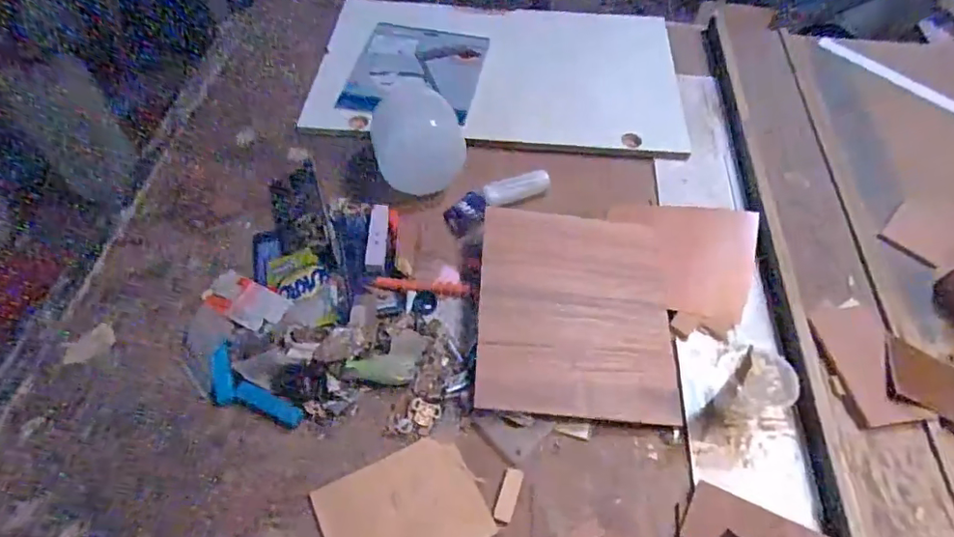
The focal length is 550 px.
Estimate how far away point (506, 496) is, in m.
0.61
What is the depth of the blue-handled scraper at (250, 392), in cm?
65.6
